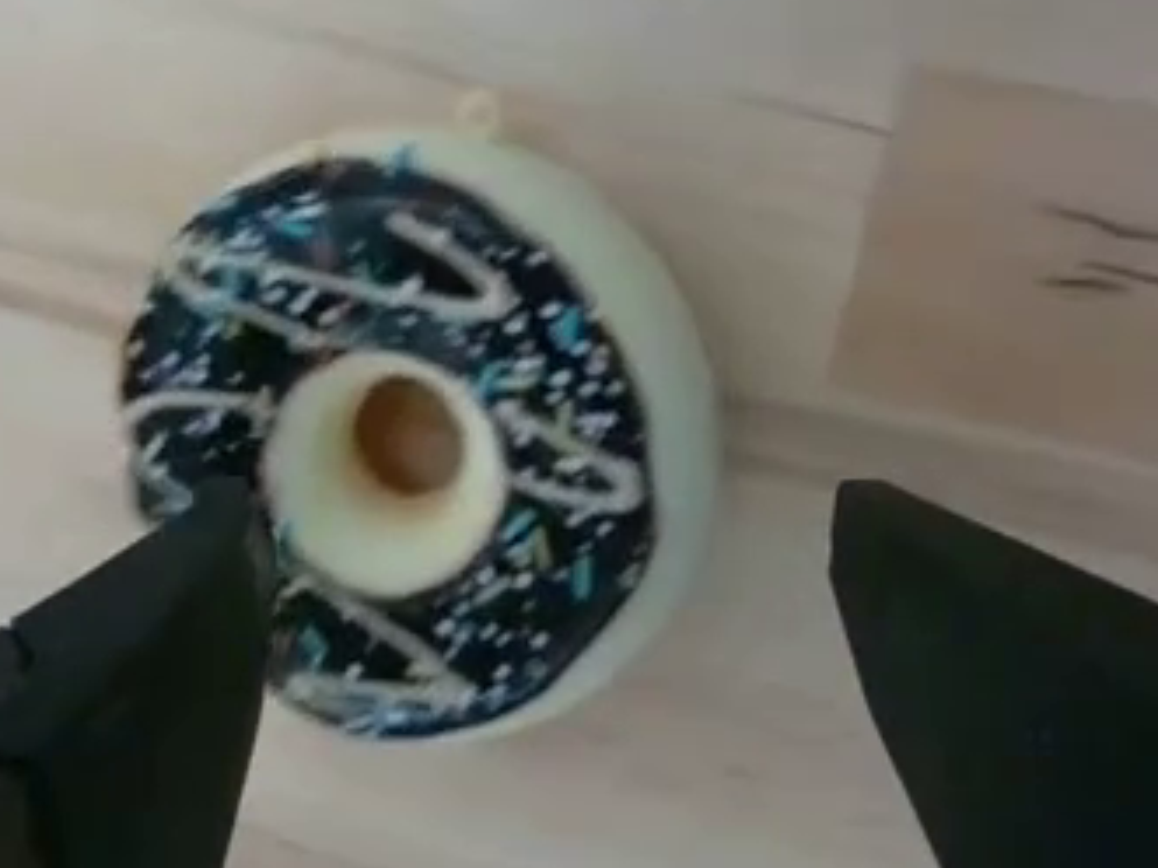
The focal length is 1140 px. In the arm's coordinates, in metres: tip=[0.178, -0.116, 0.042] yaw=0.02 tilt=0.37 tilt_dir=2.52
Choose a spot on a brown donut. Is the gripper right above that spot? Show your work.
Brown donut: at (393, 470)
Spot straight below the gripper: (606, 451)
Gap right in the picture ≈ -0.029 m
Gap up in the picture ≈ -0.006 m
Picture right, in the arm's axes = (cos(yaw), sin(yaw)) = (cos(0.02), sin(0.02)) = (1.000, 0.020)
Picture up, in the arm's axes = (-sin(yaw), cos(yaw)) = (-0.020, 1.000)
Move = gap right × picture right + gap up × picture up = -0.029 × (1.000, 0.020) + (-0.006) × (-0.020, 1.000) = (-0.029, -0.007) m
New position = tip + move = (0.178, -0.116) + (-0.029, -0.007) = (0.149, -0.123) m
Distance to move = √((-0.029)² + (-0.007)²) = 0.030 m
Lined up (within 0.02 m)? 0.030 ≥ 0.02, so no
